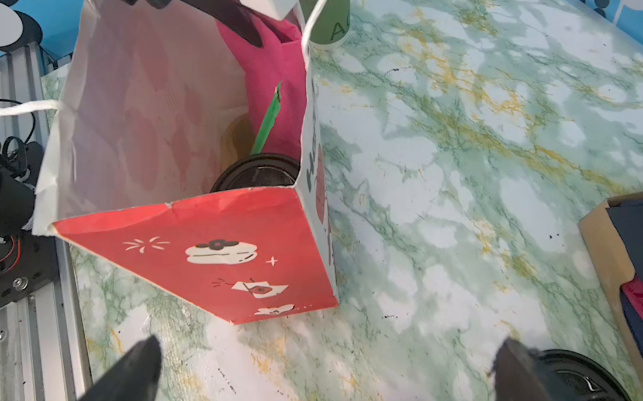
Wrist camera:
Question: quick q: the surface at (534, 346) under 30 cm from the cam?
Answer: Nope

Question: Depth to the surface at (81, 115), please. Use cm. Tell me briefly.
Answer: It's roughly 21.4 cm from the lens.

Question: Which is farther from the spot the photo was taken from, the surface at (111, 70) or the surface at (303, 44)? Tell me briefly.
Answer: That's the surface at (111, 70).

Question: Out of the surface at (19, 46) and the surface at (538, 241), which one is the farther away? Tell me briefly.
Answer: Farther: the surface at (19, 46)

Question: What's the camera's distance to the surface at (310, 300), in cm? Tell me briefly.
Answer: Close to 35.4 cm.

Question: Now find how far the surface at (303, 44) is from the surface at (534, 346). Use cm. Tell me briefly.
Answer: The distance is about 32.2 cm.

